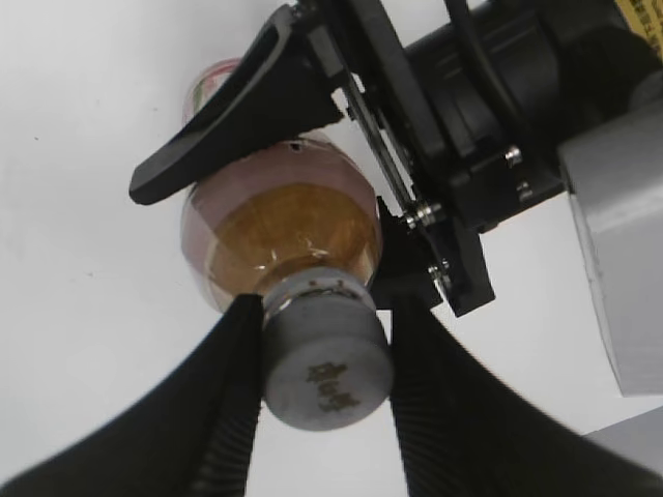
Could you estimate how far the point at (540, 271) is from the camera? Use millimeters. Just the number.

408

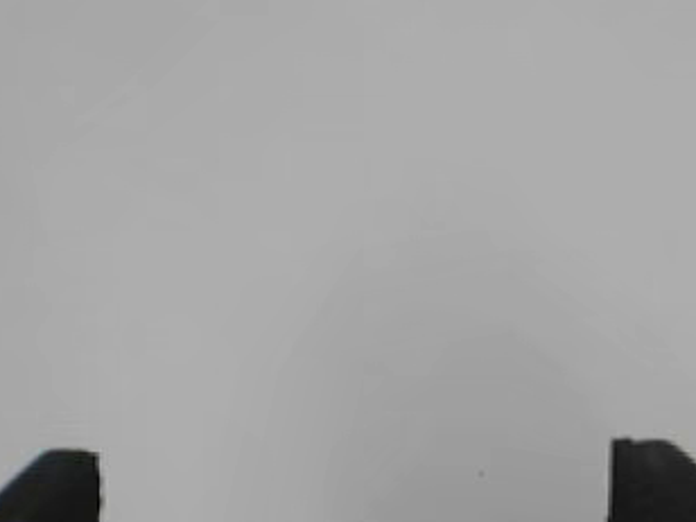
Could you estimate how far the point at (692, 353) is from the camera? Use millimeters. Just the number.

386

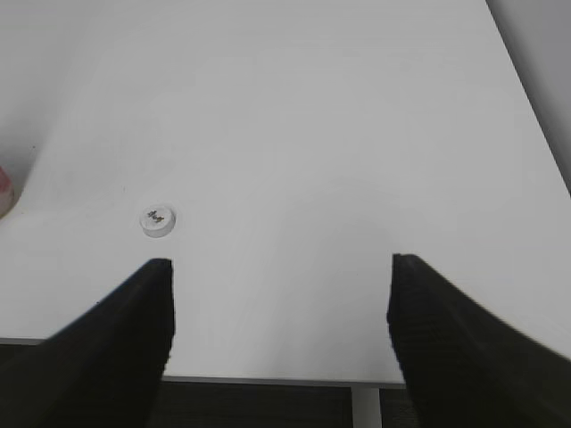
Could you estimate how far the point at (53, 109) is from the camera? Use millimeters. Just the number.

494

